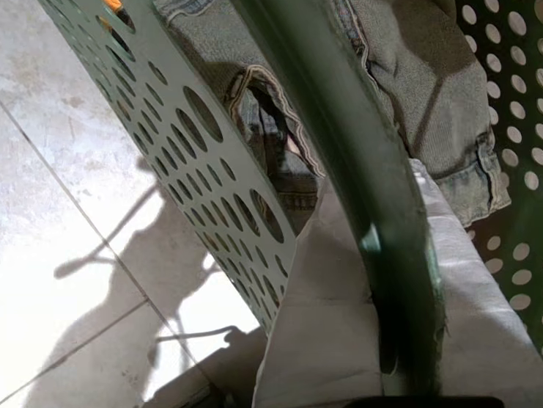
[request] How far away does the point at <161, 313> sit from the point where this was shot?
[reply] 60.9 centimetres
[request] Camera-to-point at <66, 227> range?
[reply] 58.4 centimetres
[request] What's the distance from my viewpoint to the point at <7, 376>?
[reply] 57.6 centimetres
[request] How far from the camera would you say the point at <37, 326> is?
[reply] 58.0 centimetres
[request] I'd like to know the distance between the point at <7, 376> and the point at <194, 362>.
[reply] 20.0 centimetres
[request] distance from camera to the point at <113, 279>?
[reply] 59.8 centimetres
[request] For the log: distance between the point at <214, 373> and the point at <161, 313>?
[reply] 10.1 centimetres
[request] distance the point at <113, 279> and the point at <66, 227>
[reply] 8.0 centimetres
